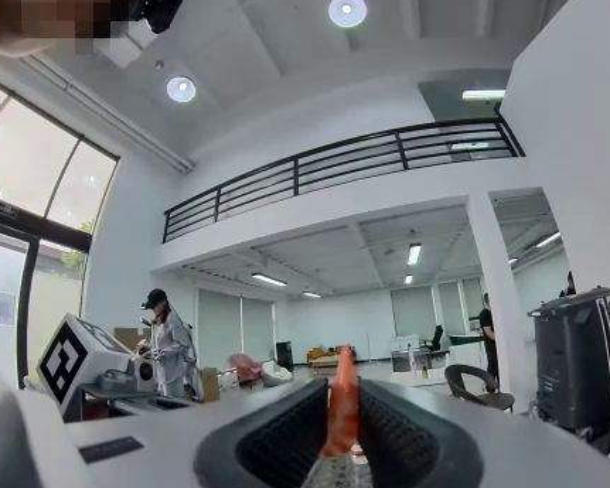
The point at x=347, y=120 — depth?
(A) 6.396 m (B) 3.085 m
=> (B) 3.085 m
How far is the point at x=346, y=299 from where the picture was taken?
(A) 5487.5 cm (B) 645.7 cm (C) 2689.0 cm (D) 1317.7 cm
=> (B) 645.7 cm
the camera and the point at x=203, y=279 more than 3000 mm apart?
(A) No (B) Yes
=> (B) Yes
